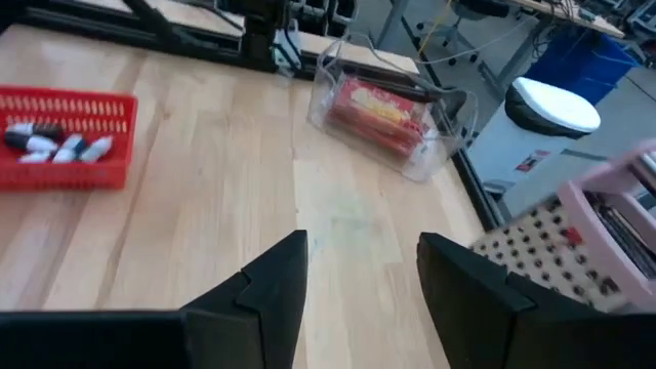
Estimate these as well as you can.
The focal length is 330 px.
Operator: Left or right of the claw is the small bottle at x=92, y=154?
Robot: It's left for the small bottle at x=92, y=154.
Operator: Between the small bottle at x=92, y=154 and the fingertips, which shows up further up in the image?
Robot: The small bottle at x=92, y=154 is further up in the image.
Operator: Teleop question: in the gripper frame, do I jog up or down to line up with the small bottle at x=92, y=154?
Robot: Shift down.
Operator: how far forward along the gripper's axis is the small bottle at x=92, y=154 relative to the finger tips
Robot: Close to 10.7 inches.
